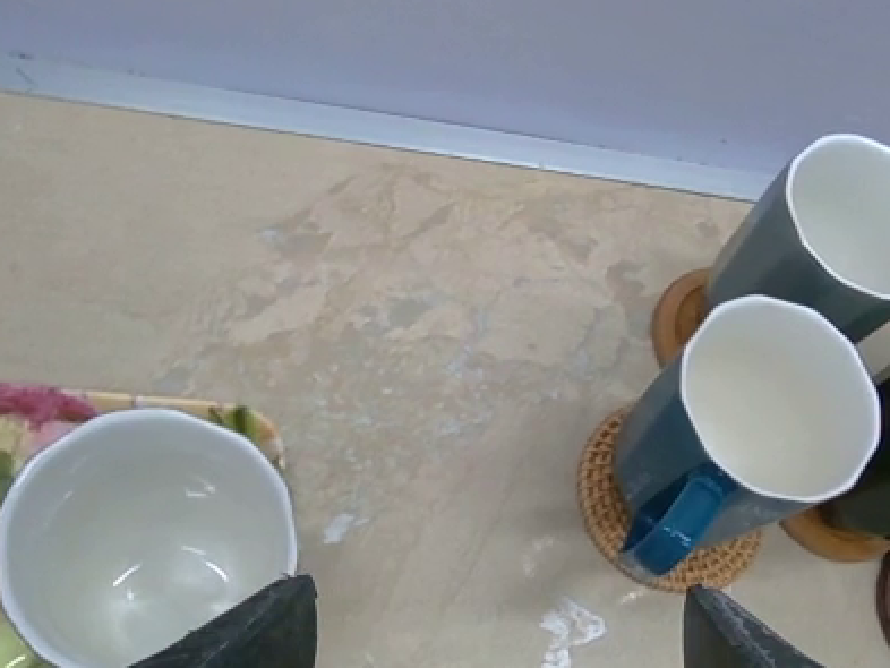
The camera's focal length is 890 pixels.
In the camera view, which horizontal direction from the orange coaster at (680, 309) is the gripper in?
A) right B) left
B)
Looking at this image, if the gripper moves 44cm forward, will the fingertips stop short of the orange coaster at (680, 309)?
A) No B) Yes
A)
